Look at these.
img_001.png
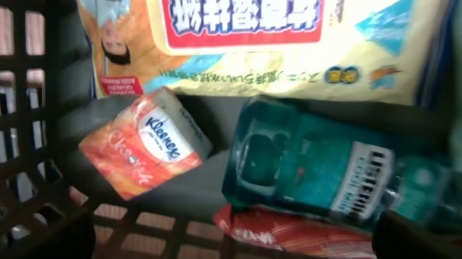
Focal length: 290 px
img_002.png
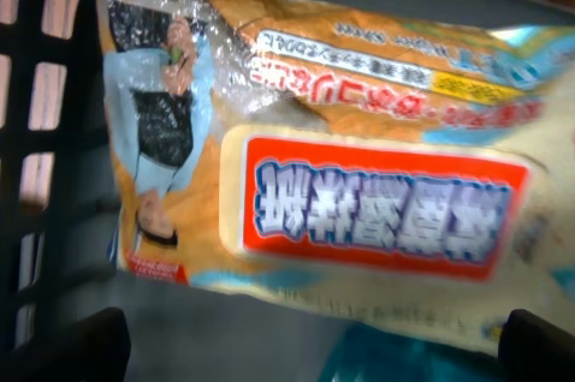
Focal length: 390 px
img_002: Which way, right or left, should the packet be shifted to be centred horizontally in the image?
Left.

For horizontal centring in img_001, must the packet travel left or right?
Right.

